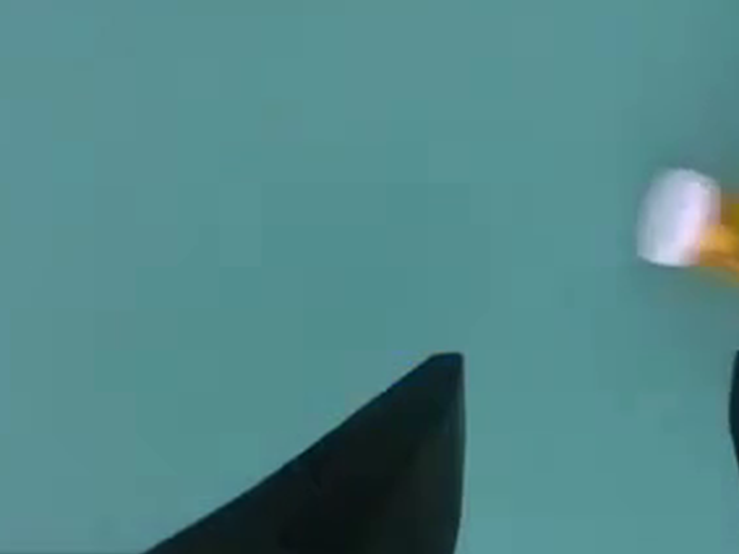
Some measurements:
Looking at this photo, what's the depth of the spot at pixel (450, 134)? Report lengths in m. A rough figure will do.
Looks like 0.24 m.
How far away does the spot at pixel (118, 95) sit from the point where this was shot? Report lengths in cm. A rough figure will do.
23 cm from the camera.
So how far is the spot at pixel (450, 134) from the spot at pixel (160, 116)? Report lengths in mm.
approx 77 mm
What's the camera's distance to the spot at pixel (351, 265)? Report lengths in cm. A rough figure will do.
I'd estimate 24 cm.
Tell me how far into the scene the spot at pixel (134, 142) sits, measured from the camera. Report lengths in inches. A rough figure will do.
9 in.
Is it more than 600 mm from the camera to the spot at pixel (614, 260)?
No
